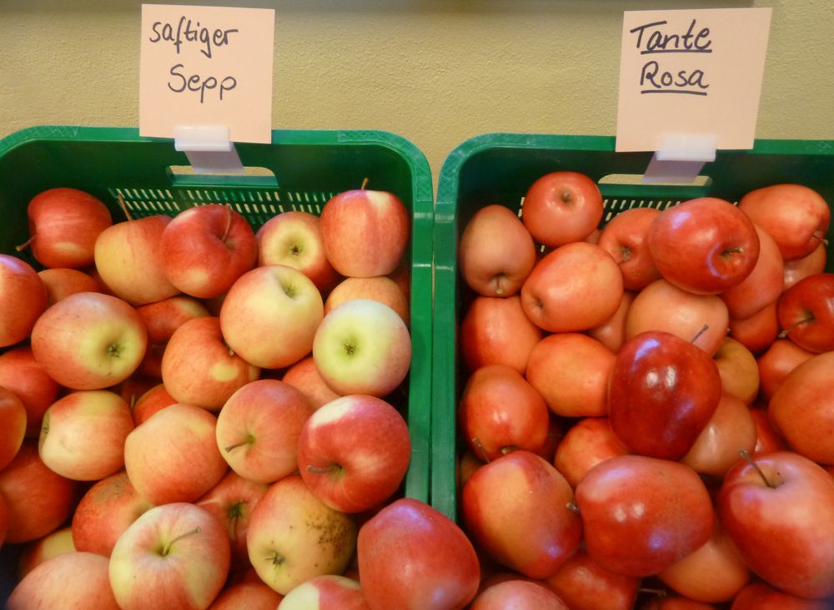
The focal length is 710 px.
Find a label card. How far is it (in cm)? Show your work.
Pixel: (691, 75)
Edges: (618, 118), (768, 30)
Size in pixels = √((768 − 618)² + (118 − 30)²) = 174 px
Real size ≈ 12.1 cm
Depth = focal length × real size / size in pixels = 710 × 12.1 / 174 = 49.4 cm
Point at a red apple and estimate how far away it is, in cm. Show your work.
Pixel: (495, 252)
Edges: (494, 204), (497, 296)
Size in pixels = √((497 − 494)² + (296 − 204)²) = 92 px
Real size ≈ 6.8 cm
Depth = focal length × real size / size in pixels = 710 × 6.8 / 92 = 52.5 cm
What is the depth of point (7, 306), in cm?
48.6
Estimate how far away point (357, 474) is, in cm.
41.0
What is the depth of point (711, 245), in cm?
45.5
